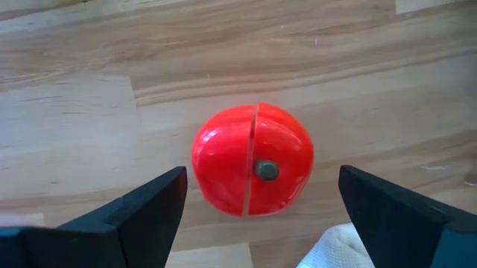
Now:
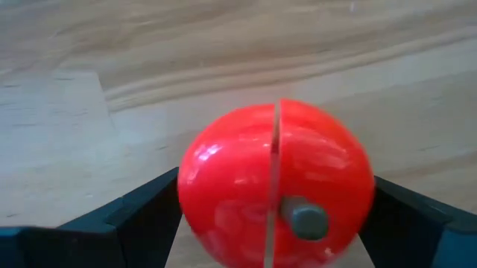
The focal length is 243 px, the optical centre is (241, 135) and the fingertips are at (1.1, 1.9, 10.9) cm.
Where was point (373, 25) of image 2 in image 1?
[329, 55]
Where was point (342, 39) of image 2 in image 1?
[308, 63]
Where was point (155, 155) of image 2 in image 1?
[169, 140]
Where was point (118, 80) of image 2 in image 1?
[145, 83]
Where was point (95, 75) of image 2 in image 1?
[128, 79]
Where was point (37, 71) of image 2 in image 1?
[84, 74]
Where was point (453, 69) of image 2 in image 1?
[385, 88]
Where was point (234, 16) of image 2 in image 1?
[234, 42]
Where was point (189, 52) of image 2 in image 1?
[200, 66]
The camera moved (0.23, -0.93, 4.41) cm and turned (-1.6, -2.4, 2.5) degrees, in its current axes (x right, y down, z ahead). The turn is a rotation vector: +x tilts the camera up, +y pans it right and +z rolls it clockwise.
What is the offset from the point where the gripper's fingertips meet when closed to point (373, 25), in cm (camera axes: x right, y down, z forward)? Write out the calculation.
In image 1: (329, 55)
Lens distortion: small
Corrected for the turn = (329, 55) rotated by (1.6, 2.4, -2.5) degrees = (338, 42)
Disparity in x = 338 - 373 = -35 px
Pixels from centre = 338 - 241 = 97 px
Depth = (focal length * move right - pixels from centre * move ahead) / disparity = (243 * 0.23 - 97 * 4.41) / (-35) = (55.89 - 427.77) / (-35) = -371.88 / (-35) = 10.6 cm
Right of the camera = (x - centre x) * depth / focal length = (373 - 241) * 10.6 / 243 = 5.8 cm
Down from the camera = (y - centre y) * depth / focal length = (25 - 135) * 10.6 / 243 = -4.8 cm
Offset = (right, down, depth) - fingertips = (5.8, -4.8, 10.6) - (1.1, 1.9, 10.9) = (4.7, -6.7, -0.3) cm
Would the fingertips close on that exact spot? no
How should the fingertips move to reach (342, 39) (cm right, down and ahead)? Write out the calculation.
In image 1: (308, 63)
Lens distortion: small
Corrected for the turn = (308, 63) rotated by (1.6, 2.4, -2.5) degrees = (316, 51)
Disparity in x = 316 - 342 = -26 px
Pixels from centre = 316 - 241 = 75 px
Depth = (focal length * move right - pixels from centre * move ahead) / disparity = (243 * 0.23 - 75 * 4.41) / (-26) = (55.89 - 330.75) / (-26) = -274.86 / (-26) = 10.6 cm
Right of the camera = (x - centre x) * depth / focal length = (342 - 241) * 10.6 / 243 = 4.4 cm
Down from the camera = (y - centre y) * depth / focal length = (39 - 135) * 10.6 / 243 = -4.2 cm
Offset = (right, down, depth) - fingertips = (4.4, -4.2, 10.6) - (1.1, 1.9, 10.9) = (3.3, -6.1, -0.3) cm
Would the fingertips close on that exact spot? no
